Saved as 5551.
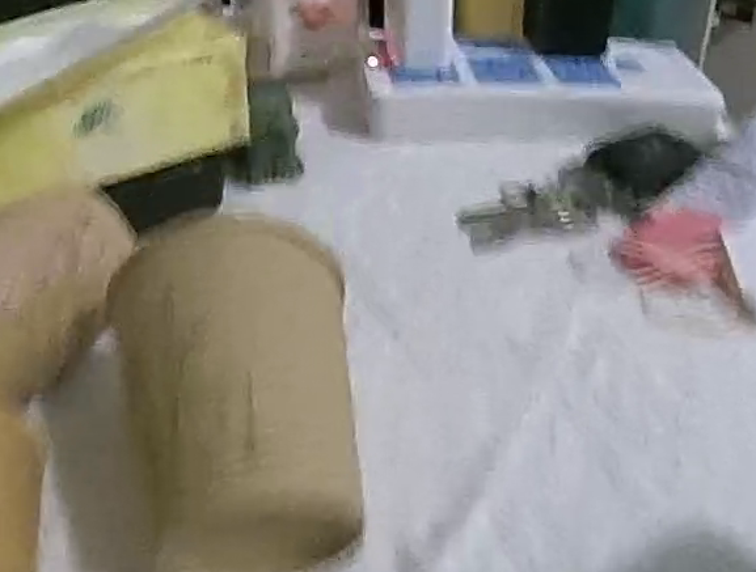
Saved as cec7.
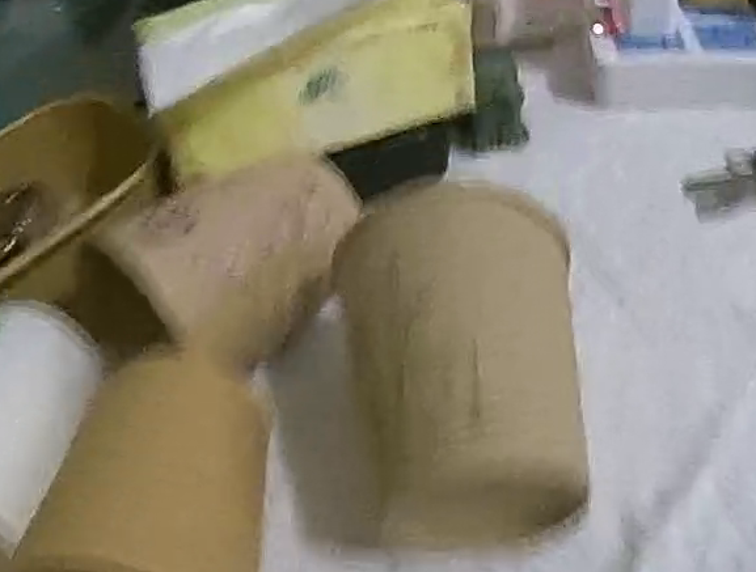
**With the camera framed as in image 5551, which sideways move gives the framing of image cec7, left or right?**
left

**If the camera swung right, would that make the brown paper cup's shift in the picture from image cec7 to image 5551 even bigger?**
yes

